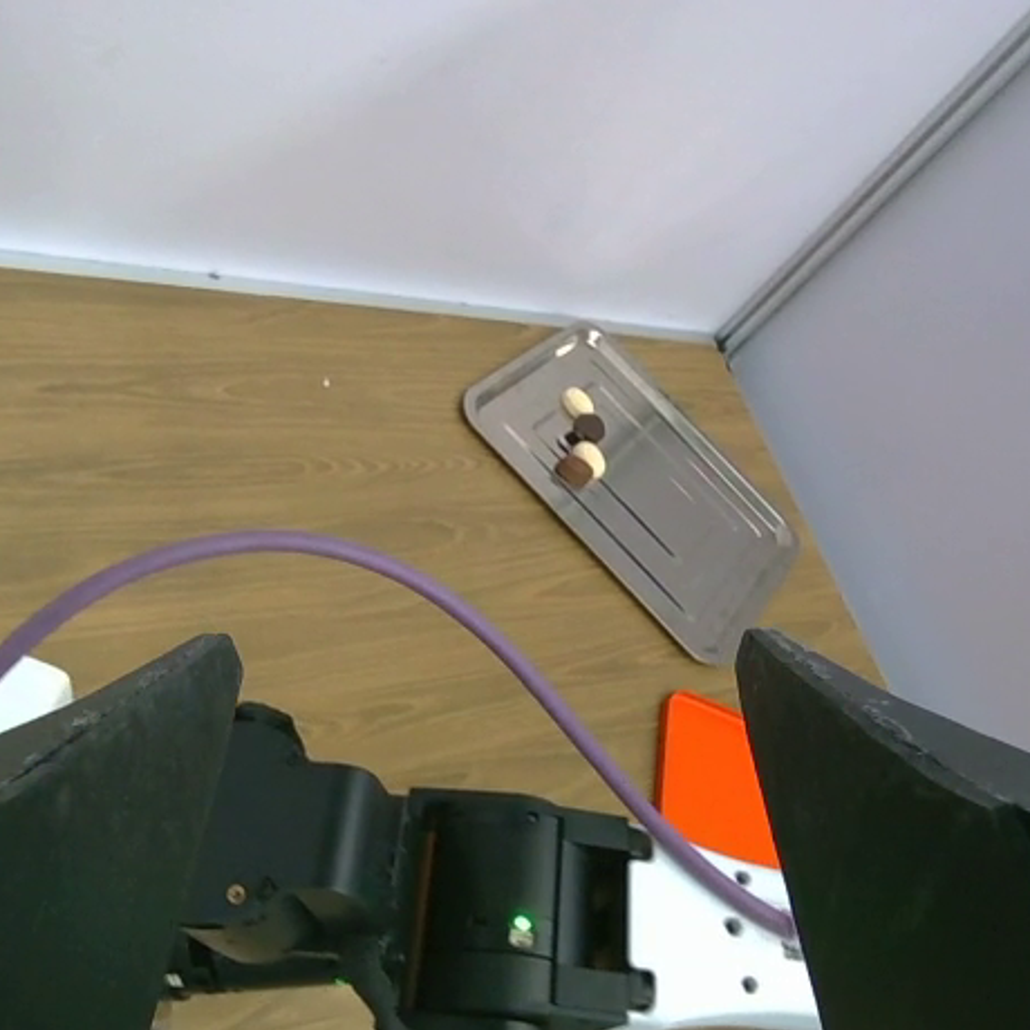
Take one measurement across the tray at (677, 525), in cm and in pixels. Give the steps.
Actual size ≈ 35.1 cm
Edge pixels: (518, 358), (760, 610)
Size in the image = √((760 − 518)² + (610 − 358)²) = 349 px
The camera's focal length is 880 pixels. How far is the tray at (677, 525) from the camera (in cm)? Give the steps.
Depth = focal length × actual size / size in the image = 880 × 35.1 / 349 = 88.5 cm
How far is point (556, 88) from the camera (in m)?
0.717
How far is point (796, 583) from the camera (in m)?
0.936
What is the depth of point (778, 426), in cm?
109.6
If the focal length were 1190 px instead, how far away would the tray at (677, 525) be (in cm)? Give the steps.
Depth = focal length × actual size / size in the image = 1190 × 35.1 / 349 = 119.7 cm
